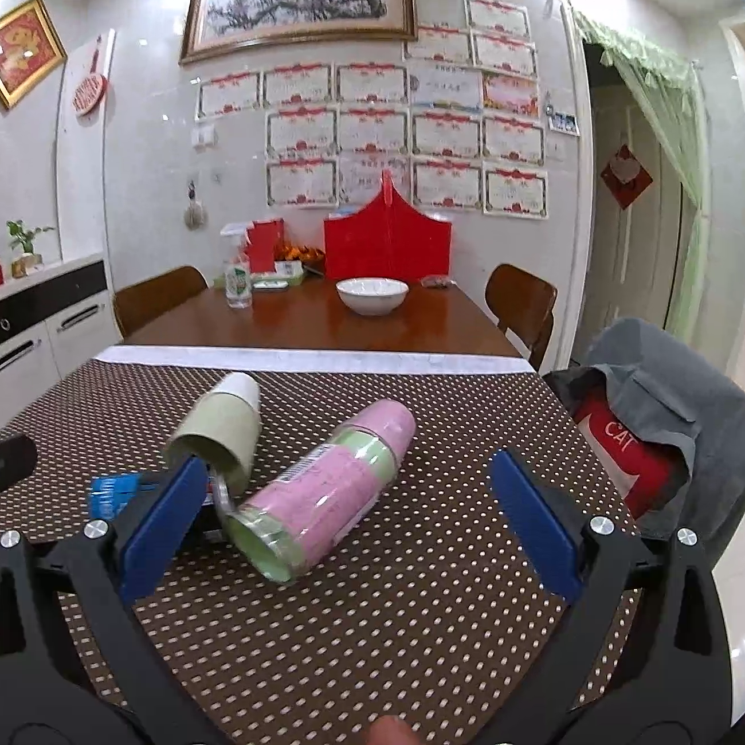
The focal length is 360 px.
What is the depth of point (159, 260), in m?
1.369
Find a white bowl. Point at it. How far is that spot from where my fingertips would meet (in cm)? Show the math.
Where the fingertips would meet: at (352, 451), depth: about 12.9 cm
White bowl: at (374, 298), depth: about 76.1 cm
Forward = object depth - fingertip depth = 76.1 - 12.9 = 63.2 cm
Right of the fingertips: about 5.3 cm
Down from the fingertips: about -15.7 cm
Distance = sqrt(forward^2 + right^2 + down^2) = sqrt(63.2^2 + 5.3^2 + (-15.7)^2) = 65.3 cm
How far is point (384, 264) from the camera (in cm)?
111.4
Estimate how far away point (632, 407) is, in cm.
48.2
